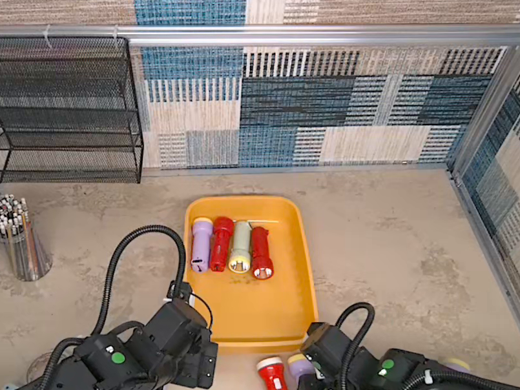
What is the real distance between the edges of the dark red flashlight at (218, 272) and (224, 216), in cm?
13.0
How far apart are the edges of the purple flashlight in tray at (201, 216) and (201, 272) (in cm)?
13.1
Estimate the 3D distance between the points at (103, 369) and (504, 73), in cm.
100.1
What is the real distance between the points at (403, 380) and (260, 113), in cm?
71.5
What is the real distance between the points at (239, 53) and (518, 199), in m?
0.67
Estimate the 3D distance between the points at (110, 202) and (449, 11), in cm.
82.1
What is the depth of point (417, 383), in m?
0.58
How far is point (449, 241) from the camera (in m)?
1.09
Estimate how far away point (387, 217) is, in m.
1.13
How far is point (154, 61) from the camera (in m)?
1.03
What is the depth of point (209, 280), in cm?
102.0
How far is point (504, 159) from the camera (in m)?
1.09
